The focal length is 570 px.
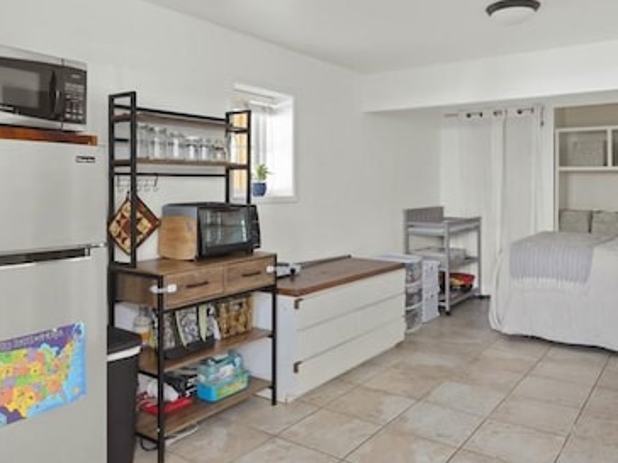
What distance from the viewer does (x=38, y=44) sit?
2823 mm

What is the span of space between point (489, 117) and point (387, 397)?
3.28 m

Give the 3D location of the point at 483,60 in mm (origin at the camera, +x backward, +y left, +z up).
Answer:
(-4646, -1413, 1382)

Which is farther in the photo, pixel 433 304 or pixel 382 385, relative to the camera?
pixel 433 304

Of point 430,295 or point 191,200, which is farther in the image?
point 430,295

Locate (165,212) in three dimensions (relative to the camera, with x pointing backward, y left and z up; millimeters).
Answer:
(-3293, 809, 101)

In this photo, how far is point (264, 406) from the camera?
340cm

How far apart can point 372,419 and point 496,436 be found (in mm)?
668

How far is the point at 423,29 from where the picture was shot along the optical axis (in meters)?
3.86

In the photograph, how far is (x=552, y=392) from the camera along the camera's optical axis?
3.52 m

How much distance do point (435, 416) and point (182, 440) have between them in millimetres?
1389

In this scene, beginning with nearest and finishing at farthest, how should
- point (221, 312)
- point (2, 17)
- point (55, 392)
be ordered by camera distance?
point (55, 392) < point (2, 17) < point (221, 312)

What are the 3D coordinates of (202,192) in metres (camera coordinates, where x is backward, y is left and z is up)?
(-3.60, 0.65, 0.24)

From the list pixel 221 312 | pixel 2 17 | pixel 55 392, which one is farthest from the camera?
pixel 221 312

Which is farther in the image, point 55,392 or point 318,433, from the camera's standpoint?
point 318,433

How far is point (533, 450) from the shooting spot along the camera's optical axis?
2742 mm

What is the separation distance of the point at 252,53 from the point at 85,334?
252 centimetres

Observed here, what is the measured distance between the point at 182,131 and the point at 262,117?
3.34 ft

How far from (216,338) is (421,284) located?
262 centimetres

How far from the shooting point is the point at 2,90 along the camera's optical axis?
2091mm

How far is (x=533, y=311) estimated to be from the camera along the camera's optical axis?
4608 millimetres

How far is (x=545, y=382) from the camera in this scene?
12.2 feet

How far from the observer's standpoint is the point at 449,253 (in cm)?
577
